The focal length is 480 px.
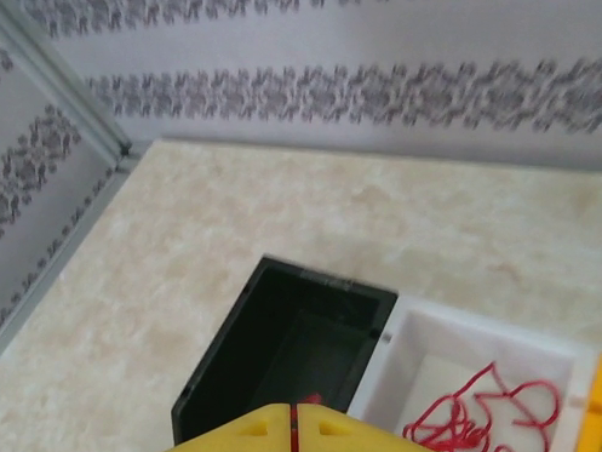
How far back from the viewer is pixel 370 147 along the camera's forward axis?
21.17 inches

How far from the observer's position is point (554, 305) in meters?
0.367

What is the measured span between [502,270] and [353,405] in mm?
187

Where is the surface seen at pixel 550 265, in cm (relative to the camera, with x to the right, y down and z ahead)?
(20.1, 3.3, 38.7)

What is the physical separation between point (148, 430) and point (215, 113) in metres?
0.381

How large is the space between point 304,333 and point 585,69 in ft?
1.005

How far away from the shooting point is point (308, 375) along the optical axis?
0.398 meters

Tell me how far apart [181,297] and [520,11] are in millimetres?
398

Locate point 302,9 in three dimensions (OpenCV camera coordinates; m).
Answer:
(0.001, -0.192, 0.430)

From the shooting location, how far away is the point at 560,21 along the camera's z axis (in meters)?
0.349

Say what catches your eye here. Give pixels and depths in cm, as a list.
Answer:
- black bin [287, 331]: 42.8 cm

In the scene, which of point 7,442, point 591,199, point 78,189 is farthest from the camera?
point 78,189

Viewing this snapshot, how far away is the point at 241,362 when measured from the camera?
0.379 m

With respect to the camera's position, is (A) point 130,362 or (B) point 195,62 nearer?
(A) point 130,362

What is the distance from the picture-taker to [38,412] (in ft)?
1.564

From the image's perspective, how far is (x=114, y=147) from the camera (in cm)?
74.7

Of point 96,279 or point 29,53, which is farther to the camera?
point 29,53

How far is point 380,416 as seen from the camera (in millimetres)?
316
